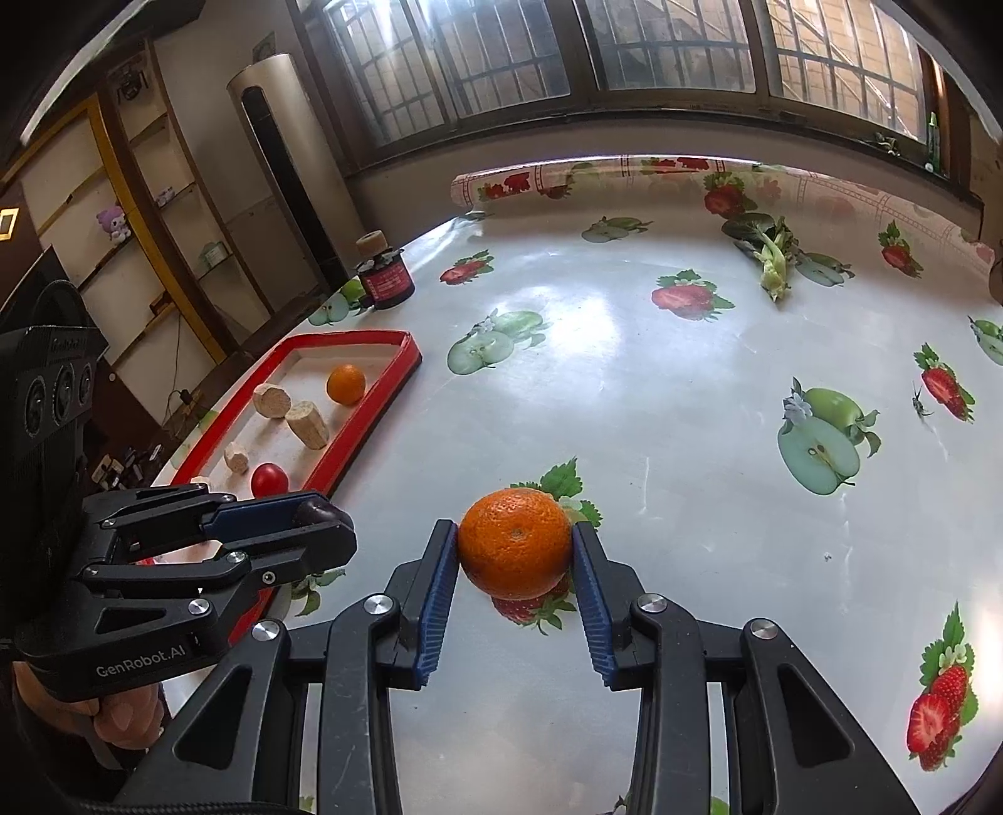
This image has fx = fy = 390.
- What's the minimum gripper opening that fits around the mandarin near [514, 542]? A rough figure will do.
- Maybe 3cm.
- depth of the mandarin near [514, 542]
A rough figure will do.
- That's 11cm.
